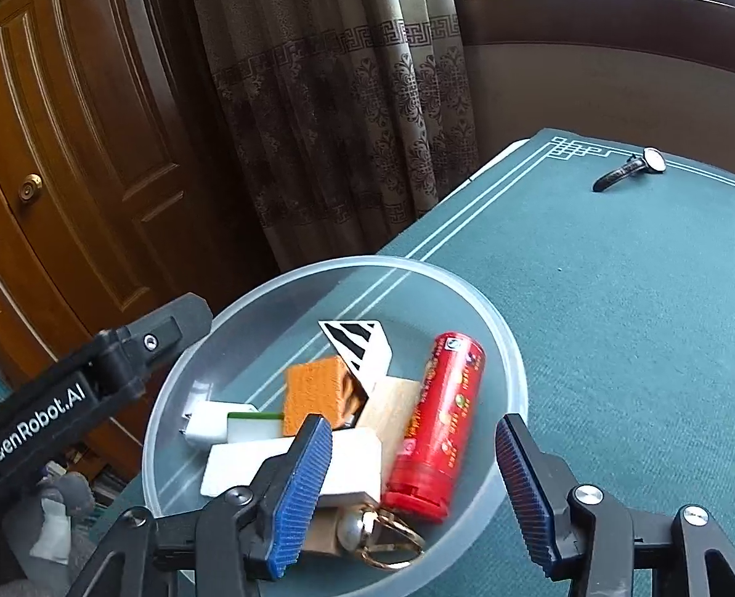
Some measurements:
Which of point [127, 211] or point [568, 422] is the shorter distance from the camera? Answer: Point [568, 422]
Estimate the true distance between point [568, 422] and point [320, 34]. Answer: 0.814 m
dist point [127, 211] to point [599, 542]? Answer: 1.103 m
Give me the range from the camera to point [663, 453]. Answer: 0.130 m
